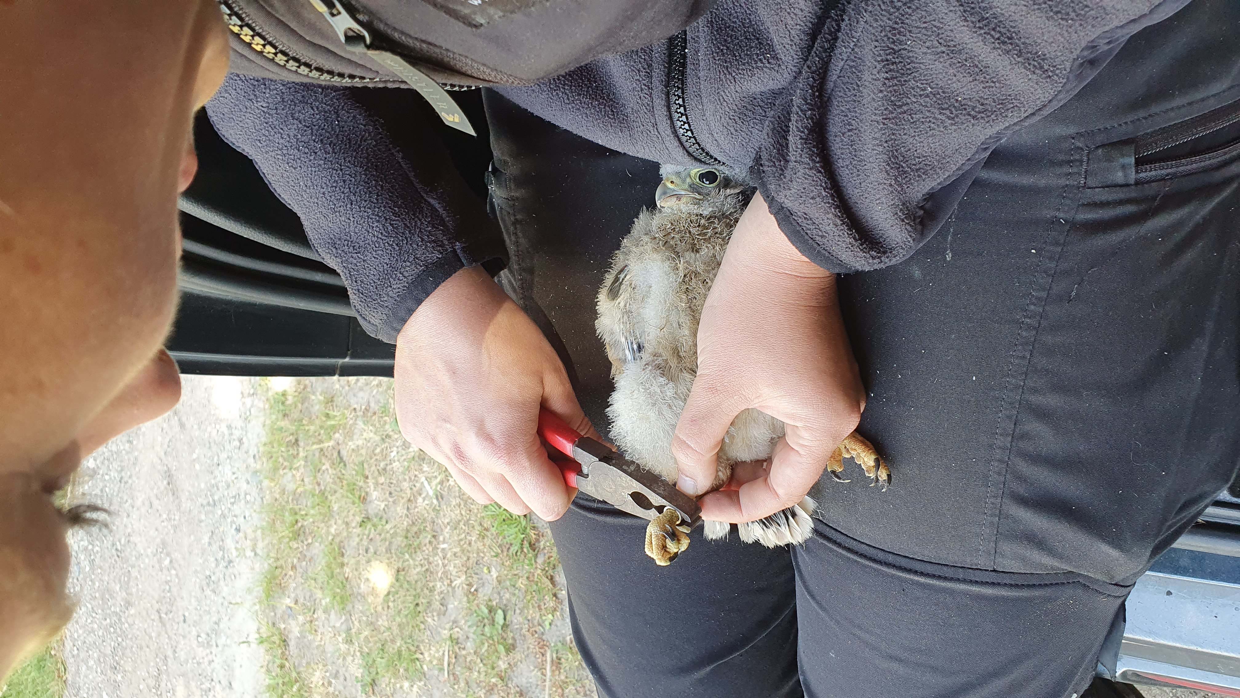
Determine the length of the kestrel chick located at (x=670, y=344). (Unit: cm)
Answer:
20.7 centimeters
How far does the red-handled pliers located at (x=613, y=475) lie from the point of view of this shot? (Unit: cm)
Answer:
41.9 centimeters
